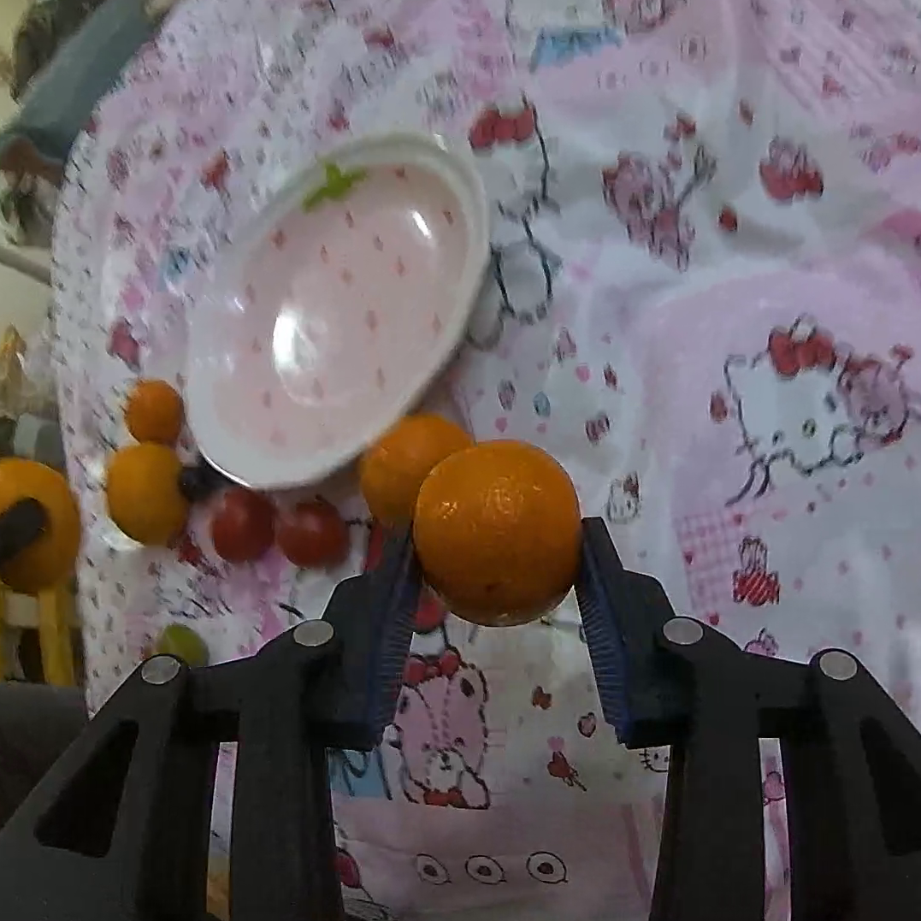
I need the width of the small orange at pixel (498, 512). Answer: 0.035 m.
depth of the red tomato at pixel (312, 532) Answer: 0.210 m.
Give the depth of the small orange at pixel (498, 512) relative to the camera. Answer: 0.103 m.
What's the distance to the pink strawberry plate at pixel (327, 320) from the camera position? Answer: 0.272 m.
